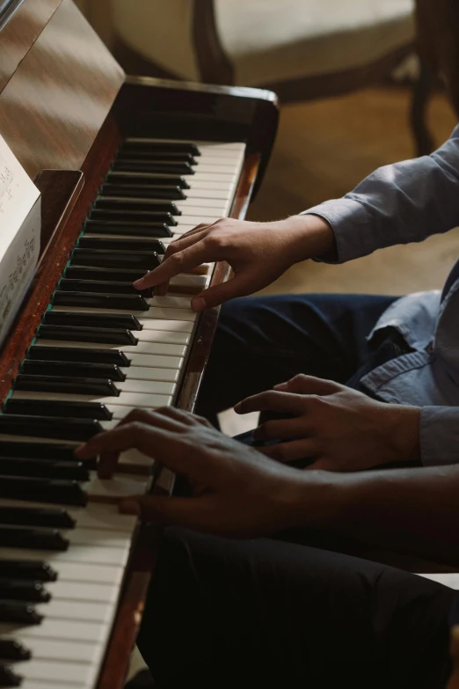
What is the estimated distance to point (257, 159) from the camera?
1.62m

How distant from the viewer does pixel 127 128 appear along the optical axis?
1.61 meters

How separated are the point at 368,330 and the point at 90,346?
1.82 feet

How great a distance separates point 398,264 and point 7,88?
1708 millimetres

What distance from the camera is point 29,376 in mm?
1087

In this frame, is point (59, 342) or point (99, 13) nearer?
point (59, 342)

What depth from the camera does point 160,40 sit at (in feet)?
8.69

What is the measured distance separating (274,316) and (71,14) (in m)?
0.66

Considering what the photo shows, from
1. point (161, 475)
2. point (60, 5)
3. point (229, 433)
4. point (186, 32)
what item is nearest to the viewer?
point (161, 475)

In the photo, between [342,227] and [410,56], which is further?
[410,56]

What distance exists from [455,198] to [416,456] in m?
0.51

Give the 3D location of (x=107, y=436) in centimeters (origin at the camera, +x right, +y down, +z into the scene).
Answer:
(-14, 10, 90)

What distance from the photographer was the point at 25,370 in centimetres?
110

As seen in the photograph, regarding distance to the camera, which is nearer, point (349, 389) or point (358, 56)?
point (349, 389)

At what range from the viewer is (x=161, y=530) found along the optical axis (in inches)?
37.2

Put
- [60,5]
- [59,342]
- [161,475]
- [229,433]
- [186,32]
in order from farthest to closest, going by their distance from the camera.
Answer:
[186,32], [229,433], [60,5], [59,342], [161,475]

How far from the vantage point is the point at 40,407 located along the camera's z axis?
1.04 metres

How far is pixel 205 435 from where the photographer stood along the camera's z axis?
3.04ft

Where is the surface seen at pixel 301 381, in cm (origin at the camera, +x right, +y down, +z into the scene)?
(10, 5, 116)

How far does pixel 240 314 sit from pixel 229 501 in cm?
65

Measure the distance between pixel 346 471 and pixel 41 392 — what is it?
1.40 feet

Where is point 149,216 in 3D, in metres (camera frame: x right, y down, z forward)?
(-0.14, -0.22, 1.40)

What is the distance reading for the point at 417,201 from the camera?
1391 millimetres
